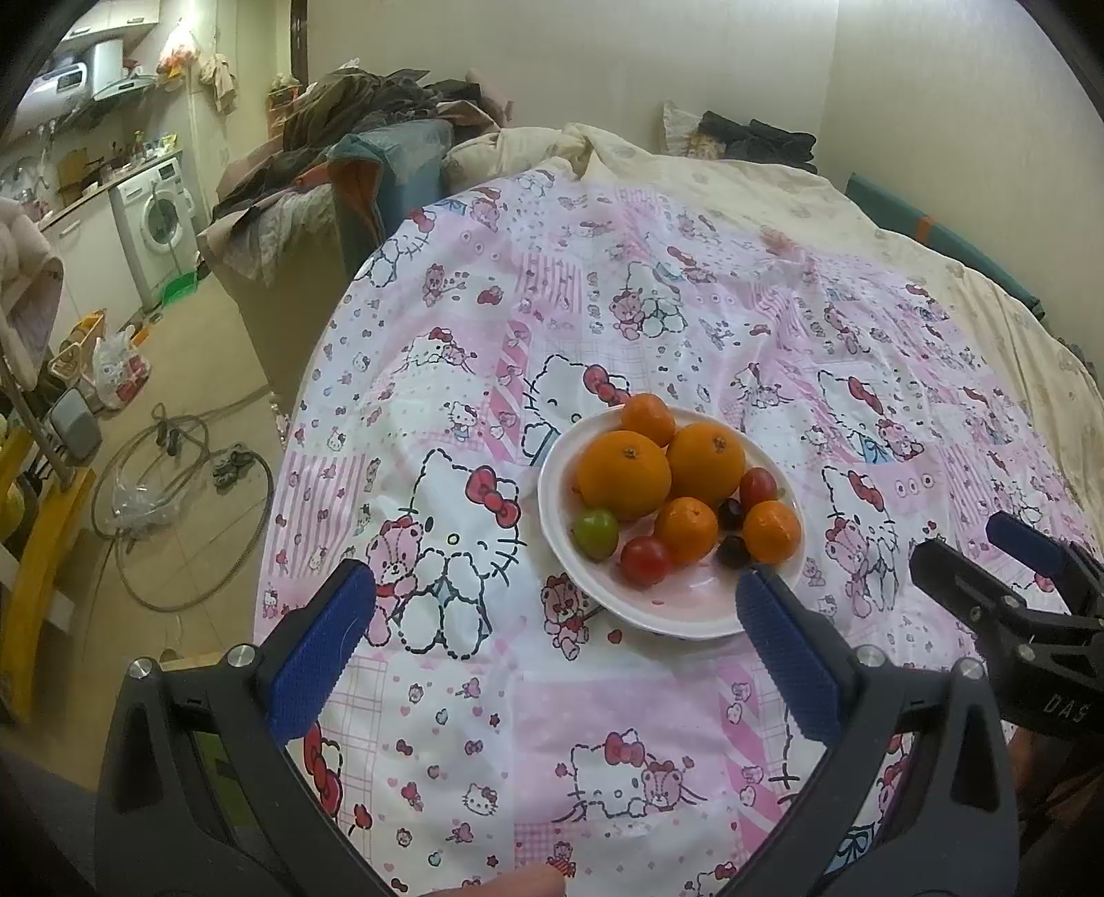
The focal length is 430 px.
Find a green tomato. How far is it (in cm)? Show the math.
Location: (595, 530)
Opposite edges: (595, 509), (595, 560)
Size in pixels = 560 - 509 = 51 px
Real size ≈ 3.2 cm
Depth = focal length · real size / size in pixels = 430 · 3.2 / 51 = 27.0 cm
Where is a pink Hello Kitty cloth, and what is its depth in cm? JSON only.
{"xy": [496, 726], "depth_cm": 18.4}
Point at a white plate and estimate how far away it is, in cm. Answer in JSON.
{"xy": [691, 602], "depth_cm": 25.0}
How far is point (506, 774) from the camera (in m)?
0.165
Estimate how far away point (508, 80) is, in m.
1.072
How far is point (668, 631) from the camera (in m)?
0.211
